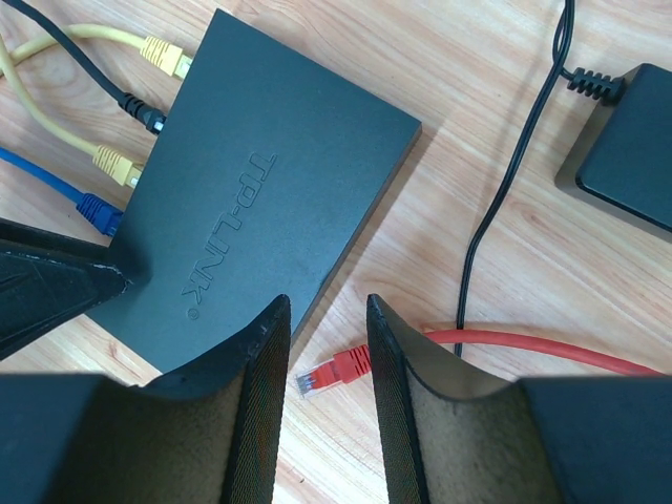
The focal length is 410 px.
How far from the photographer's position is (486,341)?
174mm

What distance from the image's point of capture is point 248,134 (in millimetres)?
170

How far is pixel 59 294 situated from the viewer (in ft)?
0.53

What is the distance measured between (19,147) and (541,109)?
271mm

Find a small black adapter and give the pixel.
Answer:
[625,147]

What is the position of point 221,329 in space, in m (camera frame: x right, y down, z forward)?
(-0.050, 0.036, 0.183)

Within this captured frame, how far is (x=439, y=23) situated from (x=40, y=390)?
187 mm

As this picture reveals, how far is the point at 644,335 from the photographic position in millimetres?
165

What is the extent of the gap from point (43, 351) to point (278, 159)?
19.5 centimetres

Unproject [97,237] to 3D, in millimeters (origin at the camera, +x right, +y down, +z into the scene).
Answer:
(-130, -7, 223)

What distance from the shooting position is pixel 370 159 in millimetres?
158

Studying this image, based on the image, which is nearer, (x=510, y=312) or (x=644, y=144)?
(x=644, y=144)

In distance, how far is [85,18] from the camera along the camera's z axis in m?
0.21

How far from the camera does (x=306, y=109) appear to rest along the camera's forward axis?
6.38 inches

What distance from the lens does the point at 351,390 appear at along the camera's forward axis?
198mm

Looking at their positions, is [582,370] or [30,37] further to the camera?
[30,37]

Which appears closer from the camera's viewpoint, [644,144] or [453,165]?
[644,144]

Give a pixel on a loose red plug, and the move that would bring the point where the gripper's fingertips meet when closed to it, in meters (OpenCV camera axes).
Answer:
(336, 370), offset (0.003, 0.032, 0.029)

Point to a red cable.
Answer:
(525, 347)

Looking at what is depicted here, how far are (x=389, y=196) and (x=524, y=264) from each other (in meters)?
0.07
